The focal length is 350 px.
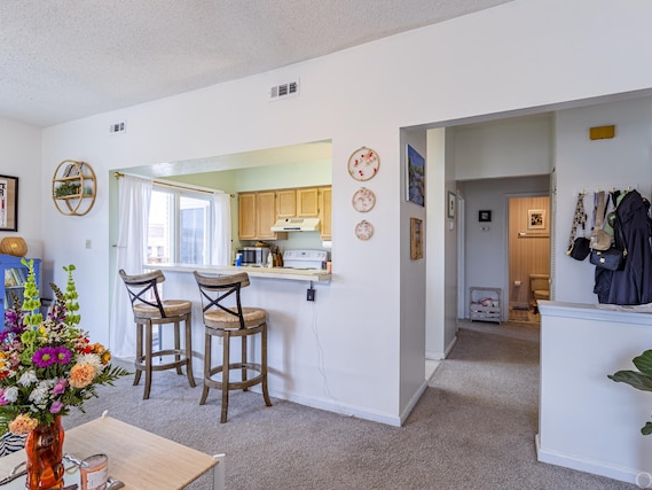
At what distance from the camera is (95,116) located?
4159mm

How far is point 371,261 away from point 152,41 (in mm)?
2274

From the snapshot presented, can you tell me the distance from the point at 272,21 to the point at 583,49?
6.21 ft

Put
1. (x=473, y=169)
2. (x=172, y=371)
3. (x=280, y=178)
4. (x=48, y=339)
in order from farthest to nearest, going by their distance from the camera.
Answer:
(x=280, y=178) > (x=473, y=169) > (x=172, y=371) > (x=48, y=339)

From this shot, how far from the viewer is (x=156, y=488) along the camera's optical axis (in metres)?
1.27

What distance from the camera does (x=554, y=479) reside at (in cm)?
193

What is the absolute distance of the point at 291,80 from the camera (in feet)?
9.60

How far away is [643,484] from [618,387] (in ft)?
1.67

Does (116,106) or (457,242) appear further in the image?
(457,242)

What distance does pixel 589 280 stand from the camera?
3.38 metres

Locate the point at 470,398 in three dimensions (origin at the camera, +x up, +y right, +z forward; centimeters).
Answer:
(-131, 124, 298)

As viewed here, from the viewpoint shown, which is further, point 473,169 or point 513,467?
point 473,169

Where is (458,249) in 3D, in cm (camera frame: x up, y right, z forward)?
(-7, 205, 537)

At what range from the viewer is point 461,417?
2652 millimetres

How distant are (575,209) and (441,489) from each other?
2.95m

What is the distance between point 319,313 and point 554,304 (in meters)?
1.62

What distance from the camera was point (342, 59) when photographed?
270 centimetres

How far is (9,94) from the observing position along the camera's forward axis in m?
3.59

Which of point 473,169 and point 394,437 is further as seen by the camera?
point 473,169

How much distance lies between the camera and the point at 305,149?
10.0 feet

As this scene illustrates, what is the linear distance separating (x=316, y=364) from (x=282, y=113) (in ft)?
6.89

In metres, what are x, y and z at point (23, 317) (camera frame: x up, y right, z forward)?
(-0.26, -1.08, 1.28)

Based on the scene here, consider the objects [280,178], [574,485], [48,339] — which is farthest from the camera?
[280,178]
